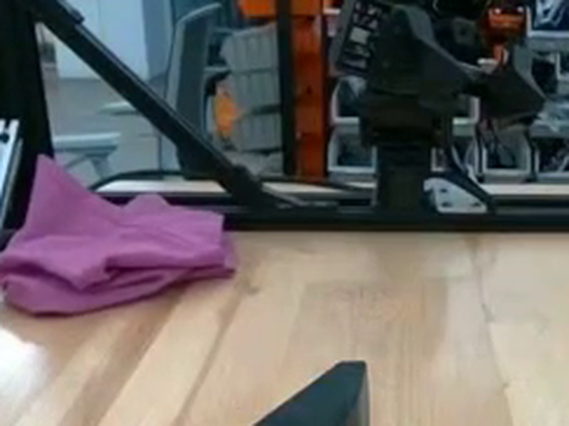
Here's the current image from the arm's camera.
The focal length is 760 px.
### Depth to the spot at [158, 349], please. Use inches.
roughly 20.9 in

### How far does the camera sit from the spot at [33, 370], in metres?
roughly 0.514 m

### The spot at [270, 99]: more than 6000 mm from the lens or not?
no

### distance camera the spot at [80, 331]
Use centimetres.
roughly 56.8 cm

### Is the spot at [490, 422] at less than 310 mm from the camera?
no

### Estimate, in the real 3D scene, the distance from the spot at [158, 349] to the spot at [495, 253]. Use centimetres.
roughly 31.9 cm

